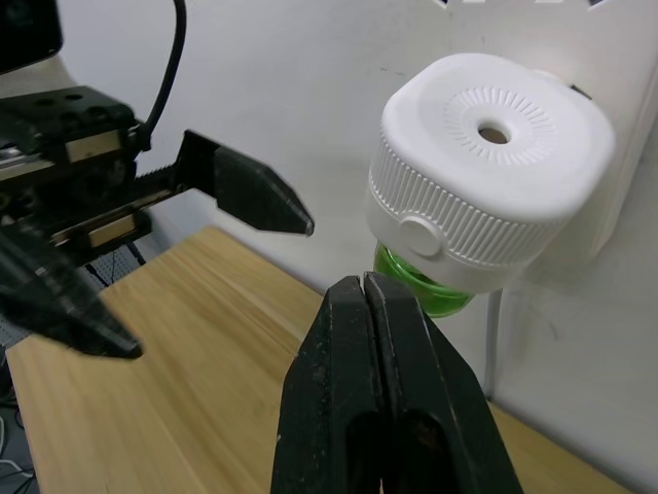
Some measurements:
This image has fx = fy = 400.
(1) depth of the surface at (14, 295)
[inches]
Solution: 3.8 inches
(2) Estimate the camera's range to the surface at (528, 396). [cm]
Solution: 29.5 centimetres
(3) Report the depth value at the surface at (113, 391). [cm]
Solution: 39.1 centimetres
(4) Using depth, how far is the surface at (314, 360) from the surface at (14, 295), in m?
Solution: 0.081 metres
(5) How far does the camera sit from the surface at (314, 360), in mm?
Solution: 68 millimetres
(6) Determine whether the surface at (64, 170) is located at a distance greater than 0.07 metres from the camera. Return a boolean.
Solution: true
